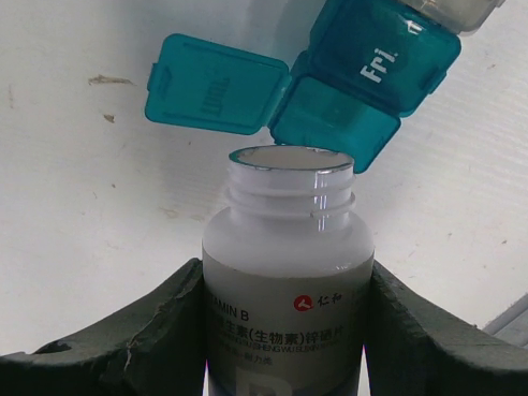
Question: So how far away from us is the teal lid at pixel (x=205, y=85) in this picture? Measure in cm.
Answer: Its depth is about 11.9 centimetres.

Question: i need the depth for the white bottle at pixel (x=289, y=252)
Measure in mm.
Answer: Close to 104 millimetres.

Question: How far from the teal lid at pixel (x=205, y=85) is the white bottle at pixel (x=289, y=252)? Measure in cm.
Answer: My estimate is 5.4 centimetres.

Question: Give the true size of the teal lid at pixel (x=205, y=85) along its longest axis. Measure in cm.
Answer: Estimated 4.0 centimetres.

